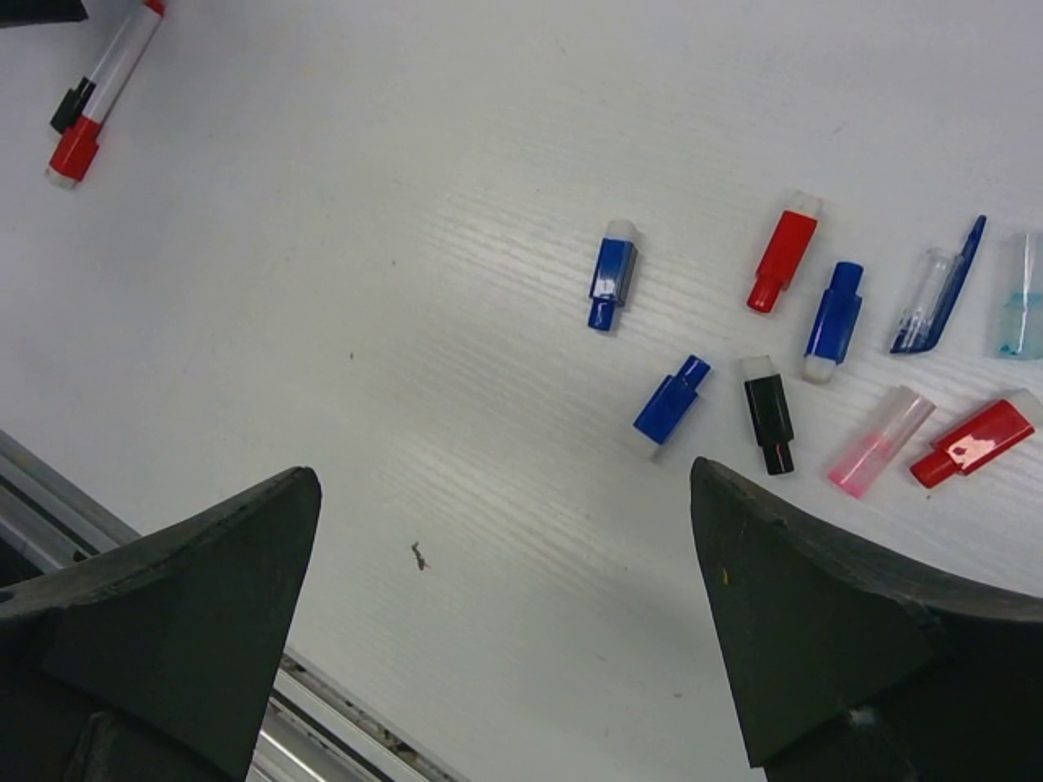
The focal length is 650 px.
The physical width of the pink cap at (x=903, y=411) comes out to twelve millimetres.
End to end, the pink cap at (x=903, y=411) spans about thirty-eight millimetres.
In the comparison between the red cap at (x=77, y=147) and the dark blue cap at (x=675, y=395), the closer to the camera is the dark blue cap.
